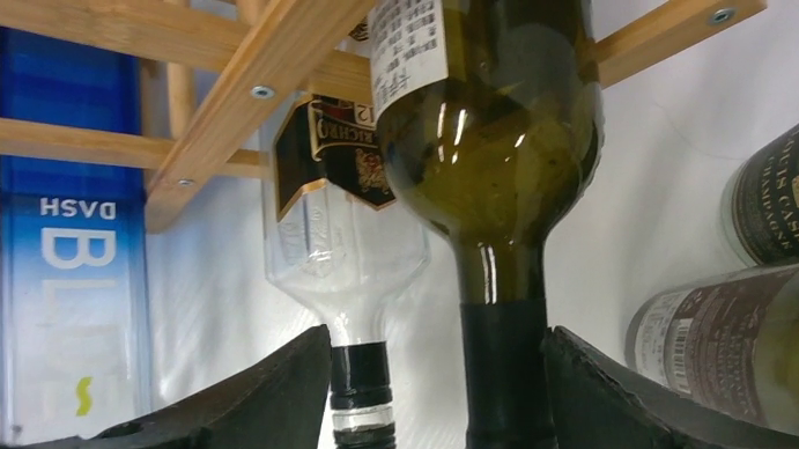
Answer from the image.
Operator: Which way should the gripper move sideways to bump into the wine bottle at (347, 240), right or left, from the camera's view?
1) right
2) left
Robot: 2
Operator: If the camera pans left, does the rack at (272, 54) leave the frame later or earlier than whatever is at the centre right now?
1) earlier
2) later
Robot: 2
